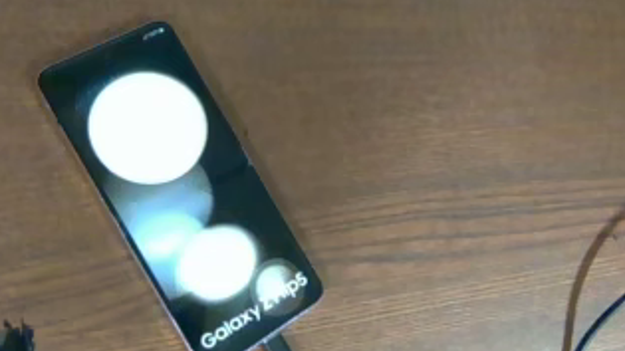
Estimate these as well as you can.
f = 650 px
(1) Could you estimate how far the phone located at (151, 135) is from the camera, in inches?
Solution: approx. 12.4 in
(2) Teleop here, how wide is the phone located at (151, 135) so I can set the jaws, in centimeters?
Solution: approx. 6.9 cm
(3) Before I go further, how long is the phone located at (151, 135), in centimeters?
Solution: approx. 16.4 cm
